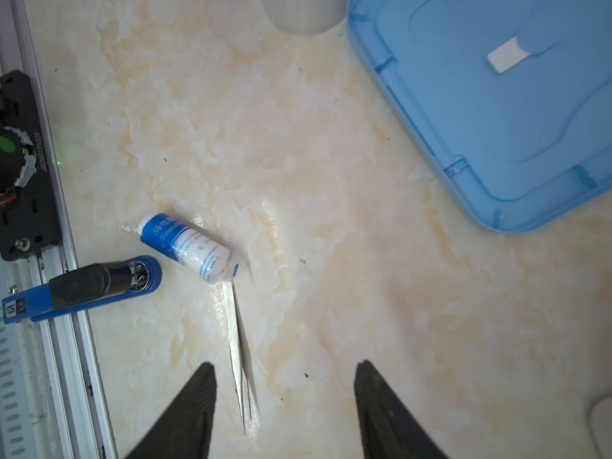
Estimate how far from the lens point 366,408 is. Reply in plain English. Looks like 8.3 centimeters.
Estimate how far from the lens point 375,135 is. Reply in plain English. Looks like 24.2 centimeters.
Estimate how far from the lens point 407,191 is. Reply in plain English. Looks like 23.7 centimeters.
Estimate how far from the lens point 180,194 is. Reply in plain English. Looks like 25.2 centimeters.
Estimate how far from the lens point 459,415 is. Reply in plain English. Looks like 22.3 centimeters.
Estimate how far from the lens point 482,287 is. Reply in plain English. Looks like 22.8 centimeters.
